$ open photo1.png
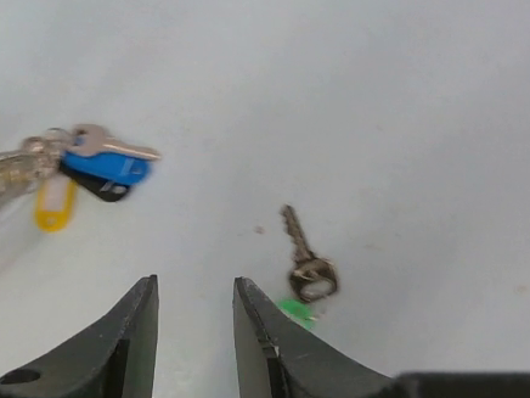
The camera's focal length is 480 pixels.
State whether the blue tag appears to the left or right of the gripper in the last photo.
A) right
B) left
B)

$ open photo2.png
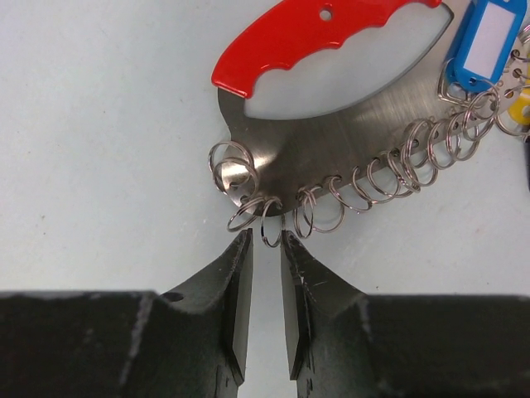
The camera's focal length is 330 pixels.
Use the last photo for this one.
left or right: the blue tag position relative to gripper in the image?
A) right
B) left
A)

